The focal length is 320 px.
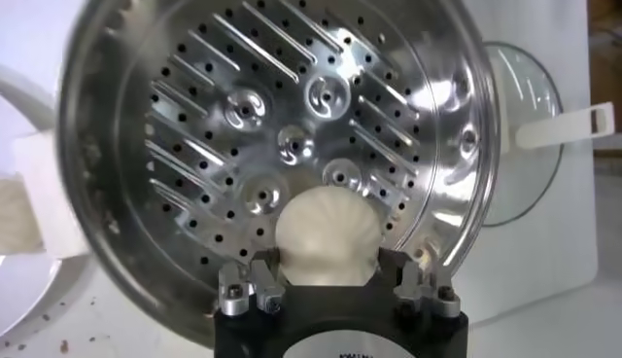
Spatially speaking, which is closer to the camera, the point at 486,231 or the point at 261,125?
the point at 261,125

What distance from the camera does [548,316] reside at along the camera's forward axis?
518 mm

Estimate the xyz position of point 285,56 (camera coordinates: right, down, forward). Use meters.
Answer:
(-0.025, -0.104, 0.267)

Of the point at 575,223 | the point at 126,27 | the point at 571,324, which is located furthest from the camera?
the point at 575,223

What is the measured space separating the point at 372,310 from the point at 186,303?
0.13 meters

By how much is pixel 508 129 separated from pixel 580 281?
35.8 cm

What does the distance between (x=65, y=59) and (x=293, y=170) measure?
17.0 cm

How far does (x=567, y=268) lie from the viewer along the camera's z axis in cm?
57.8

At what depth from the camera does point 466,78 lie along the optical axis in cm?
25.5

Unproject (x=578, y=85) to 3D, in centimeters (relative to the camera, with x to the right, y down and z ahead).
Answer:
(45.9, -16.5, 54.8)

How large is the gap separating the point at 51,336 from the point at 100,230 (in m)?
0.30

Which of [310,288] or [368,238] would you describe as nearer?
[310,288]

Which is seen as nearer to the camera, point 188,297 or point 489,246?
point 188,297

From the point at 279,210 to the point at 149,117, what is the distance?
0.13 metres

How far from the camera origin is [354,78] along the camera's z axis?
0.28m

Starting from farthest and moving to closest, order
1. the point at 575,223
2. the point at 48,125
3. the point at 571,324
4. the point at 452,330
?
1. the point at 575,223
2. the point at 571,324
3. the point at 48,125
4. the point at 452,330

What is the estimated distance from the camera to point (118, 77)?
22.6 cm

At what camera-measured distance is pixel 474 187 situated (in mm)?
255

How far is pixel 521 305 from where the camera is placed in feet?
1.81

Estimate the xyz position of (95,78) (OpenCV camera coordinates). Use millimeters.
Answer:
(-136, -63, 196)

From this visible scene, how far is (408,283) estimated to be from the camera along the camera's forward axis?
6.51 inches

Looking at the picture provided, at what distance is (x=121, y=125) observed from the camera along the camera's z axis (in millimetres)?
238

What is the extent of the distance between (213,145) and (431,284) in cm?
19.3
